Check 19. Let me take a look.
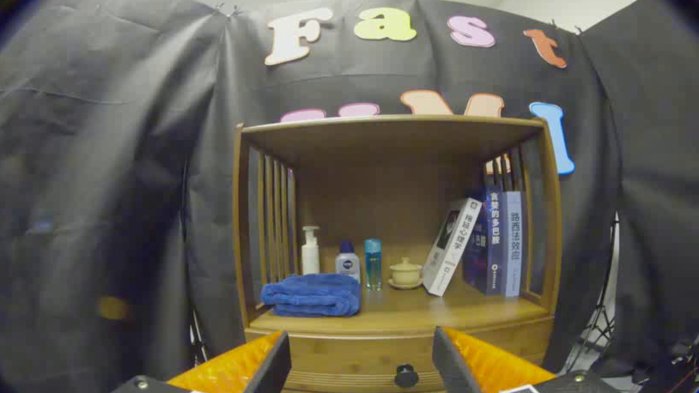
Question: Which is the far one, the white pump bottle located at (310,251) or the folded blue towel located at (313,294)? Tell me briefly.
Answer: I think the white pump bottle.

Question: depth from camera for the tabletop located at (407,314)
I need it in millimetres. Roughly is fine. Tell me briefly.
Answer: Around 461 millimeters.

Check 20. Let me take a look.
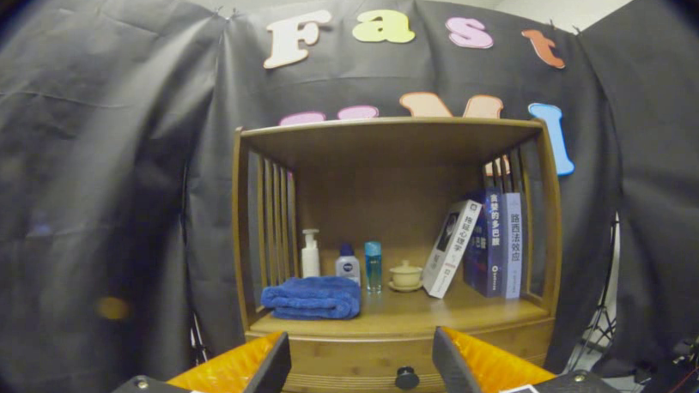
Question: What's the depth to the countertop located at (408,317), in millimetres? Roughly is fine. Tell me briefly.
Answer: 459 millimeters, roughly.

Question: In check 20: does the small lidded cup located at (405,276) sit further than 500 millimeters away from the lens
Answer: yes

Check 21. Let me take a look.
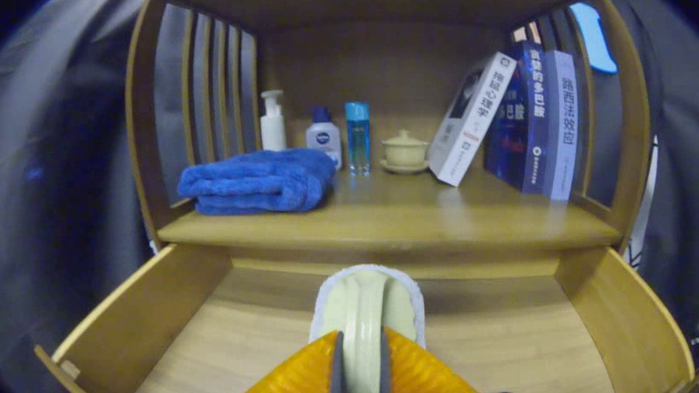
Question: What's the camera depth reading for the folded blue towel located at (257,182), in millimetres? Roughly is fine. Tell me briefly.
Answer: Roughly 287 millimeters.

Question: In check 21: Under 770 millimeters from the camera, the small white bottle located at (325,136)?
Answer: yes

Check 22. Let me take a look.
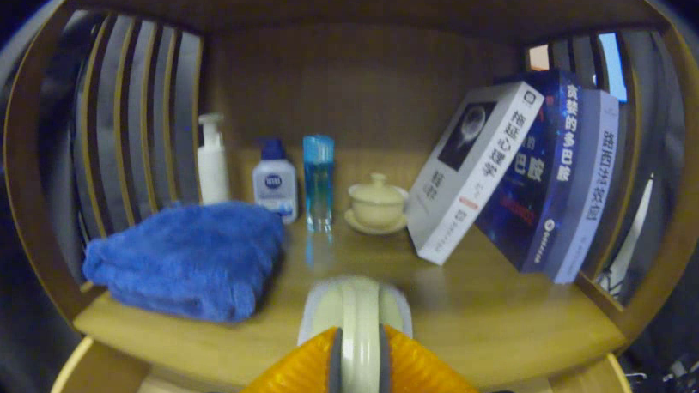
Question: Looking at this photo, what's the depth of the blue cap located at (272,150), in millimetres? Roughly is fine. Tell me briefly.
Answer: It's about 362 millimeters away.

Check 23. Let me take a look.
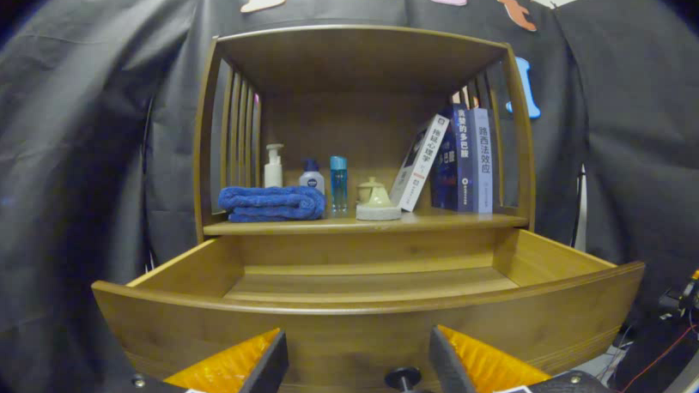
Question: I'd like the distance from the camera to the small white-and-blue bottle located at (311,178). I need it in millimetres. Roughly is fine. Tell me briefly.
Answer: Approximately 669 millimeters.

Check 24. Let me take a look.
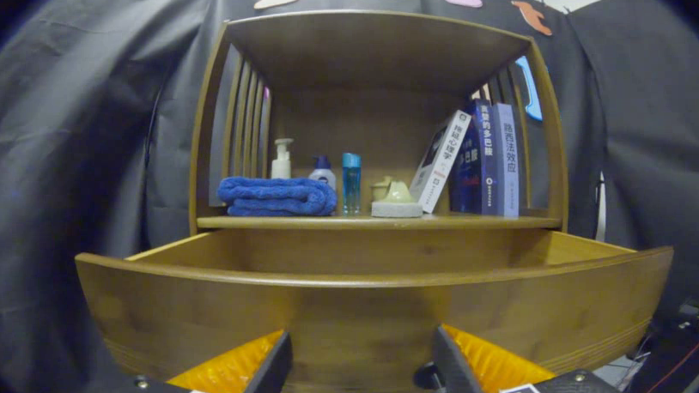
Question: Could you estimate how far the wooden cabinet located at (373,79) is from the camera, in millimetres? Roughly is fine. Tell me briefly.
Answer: Roughly 643 millimeters from the viewpoint.

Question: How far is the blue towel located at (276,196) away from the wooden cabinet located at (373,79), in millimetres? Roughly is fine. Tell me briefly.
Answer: Just about 447 millimeters.

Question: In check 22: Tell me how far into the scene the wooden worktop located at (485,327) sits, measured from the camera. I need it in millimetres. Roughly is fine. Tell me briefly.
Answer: Roughly 185 millimeters from the viewpoint.

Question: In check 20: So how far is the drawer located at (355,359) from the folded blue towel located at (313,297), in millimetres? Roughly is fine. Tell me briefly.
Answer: That's roughly 148 millimeters.

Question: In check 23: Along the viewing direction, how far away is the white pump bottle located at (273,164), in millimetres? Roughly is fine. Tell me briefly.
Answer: Depth: 662 millimeters.

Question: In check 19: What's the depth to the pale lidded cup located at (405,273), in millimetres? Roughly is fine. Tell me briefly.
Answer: Maybe 626 millimeters.

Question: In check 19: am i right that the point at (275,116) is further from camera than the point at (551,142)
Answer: yes

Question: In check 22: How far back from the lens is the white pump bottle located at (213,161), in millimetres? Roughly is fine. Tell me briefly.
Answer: 358 millimeters, roughly.

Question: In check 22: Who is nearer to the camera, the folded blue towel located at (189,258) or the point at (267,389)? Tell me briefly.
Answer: That would be the point at (267,389).

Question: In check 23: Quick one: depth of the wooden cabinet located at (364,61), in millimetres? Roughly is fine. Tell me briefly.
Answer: The depth is 539 millimeters.

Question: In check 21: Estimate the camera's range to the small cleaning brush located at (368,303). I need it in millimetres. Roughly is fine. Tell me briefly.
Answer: The small cleaning brush located at (368,303) sits about 138 millimeters away.

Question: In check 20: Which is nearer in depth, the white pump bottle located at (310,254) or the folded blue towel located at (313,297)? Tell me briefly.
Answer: Going with the folded blue towel.

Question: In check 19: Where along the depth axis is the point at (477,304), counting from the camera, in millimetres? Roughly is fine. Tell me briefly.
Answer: That's 477 millimeters.

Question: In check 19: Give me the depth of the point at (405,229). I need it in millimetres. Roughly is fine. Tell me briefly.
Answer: Somewhere near 751 millimeters.

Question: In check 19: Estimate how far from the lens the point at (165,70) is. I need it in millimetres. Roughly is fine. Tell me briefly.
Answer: The depth is 664 millimeters.

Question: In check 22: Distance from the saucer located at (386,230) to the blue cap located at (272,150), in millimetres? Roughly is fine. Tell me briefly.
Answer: Estimated: 191 millimeters.

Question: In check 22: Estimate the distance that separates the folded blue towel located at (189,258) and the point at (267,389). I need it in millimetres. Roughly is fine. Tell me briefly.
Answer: About 141 millimeters, straight-line.

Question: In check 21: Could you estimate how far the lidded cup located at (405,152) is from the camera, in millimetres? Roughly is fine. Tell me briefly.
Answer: 445 millimeters.

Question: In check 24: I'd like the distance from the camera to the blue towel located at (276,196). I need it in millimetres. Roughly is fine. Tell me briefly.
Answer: Around 394 millimeters.

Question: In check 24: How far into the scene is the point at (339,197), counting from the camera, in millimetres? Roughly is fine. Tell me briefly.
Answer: Looks like 676 millimeters.

